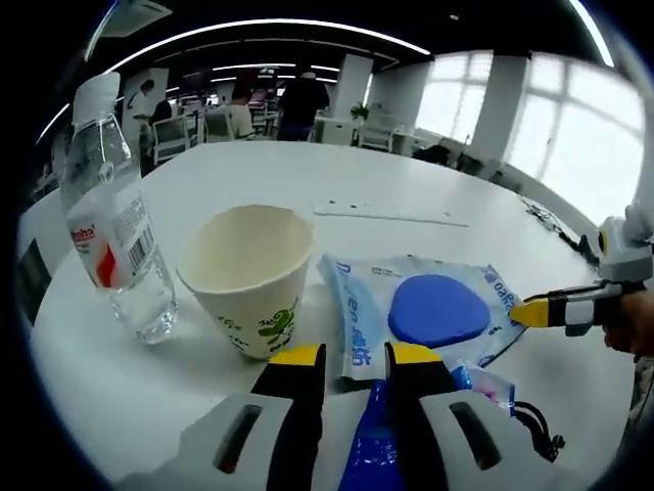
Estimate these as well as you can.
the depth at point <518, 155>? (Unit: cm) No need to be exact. 183
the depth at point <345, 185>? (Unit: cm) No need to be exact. 41
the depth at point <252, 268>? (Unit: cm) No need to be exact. 13
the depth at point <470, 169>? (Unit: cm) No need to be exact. 213
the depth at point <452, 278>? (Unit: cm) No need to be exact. 21
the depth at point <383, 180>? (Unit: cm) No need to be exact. 49
